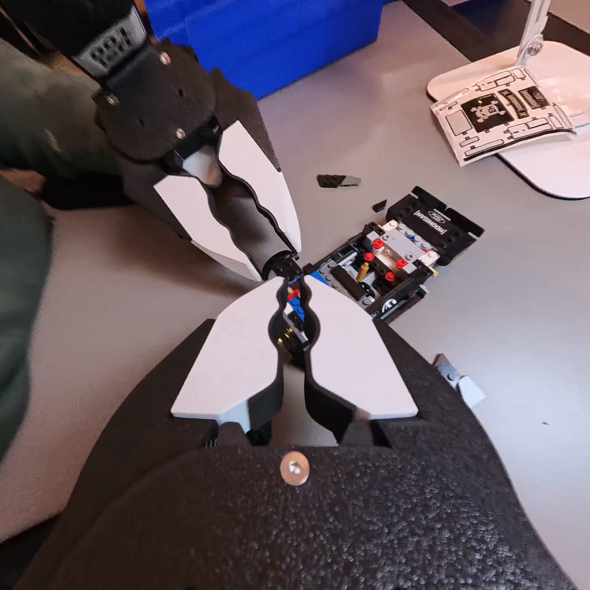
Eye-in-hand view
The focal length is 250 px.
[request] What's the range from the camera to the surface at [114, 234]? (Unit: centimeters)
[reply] 28.2 centimeters
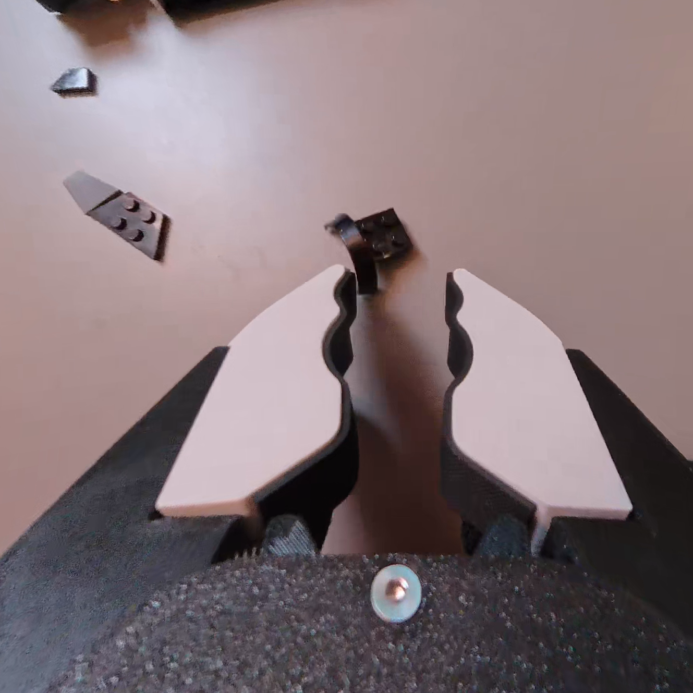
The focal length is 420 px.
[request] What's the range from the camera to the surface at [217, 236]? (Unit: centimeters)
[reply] 16.3 centimeters
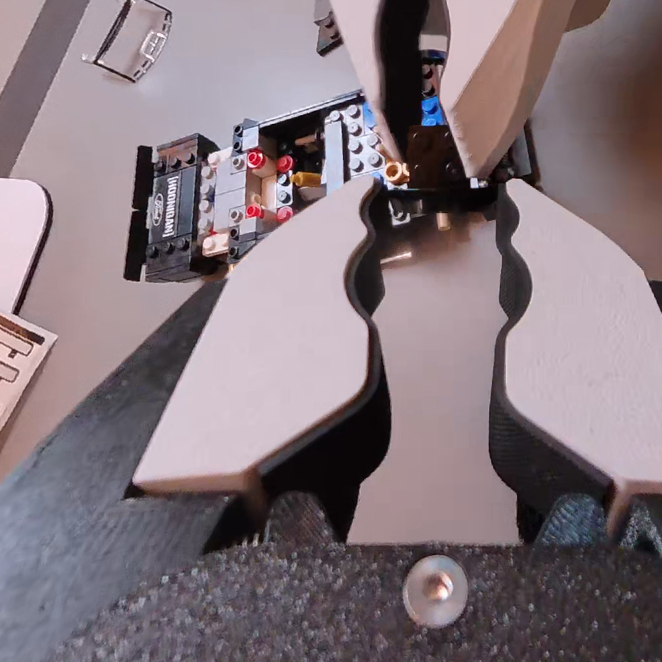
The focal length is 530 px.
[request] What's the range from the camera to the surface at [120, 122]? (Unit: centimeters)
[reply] 31.7 centimeters
